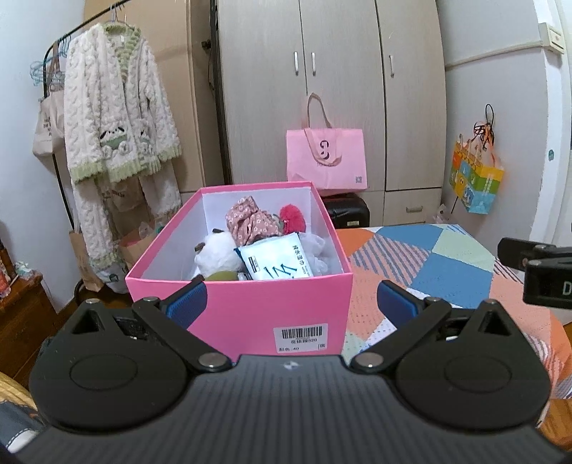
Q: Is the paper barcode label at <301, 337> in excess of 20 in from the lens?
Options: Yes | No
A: No
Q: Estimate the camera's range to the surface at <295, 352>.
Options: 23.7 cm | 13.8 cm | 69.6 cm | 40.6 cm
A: 23.7 cm
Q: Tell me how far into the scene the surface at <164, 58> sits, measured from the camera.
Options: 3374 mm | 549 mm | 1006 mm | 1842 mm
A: 1006 mm
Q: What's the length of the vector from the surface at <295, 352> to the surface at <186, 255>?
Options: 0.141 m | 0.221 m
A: 0.221 m
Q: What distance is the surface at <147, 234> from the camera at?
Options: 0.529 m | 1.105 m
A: 1.105 m
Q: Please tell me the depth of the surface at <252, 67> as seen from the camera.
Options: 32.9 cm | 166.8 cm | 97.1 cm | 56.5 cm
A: 97.1 cm
